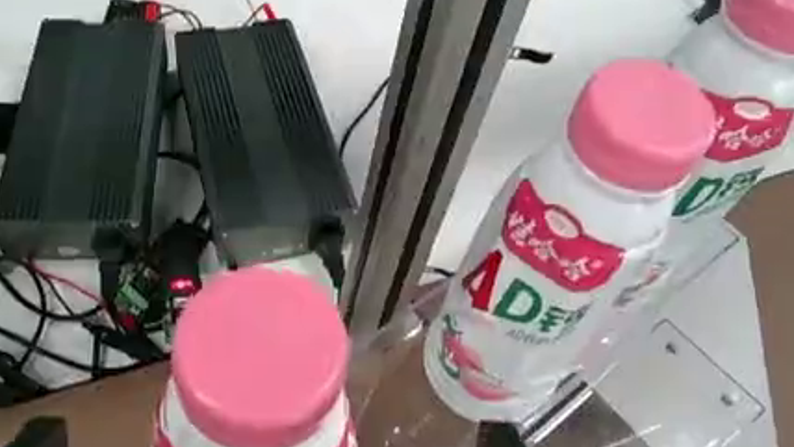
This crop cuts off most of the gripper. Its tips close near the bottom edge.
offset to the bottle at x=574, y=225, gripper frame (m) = 0.09 right / 0.03 up / 0.08 forward
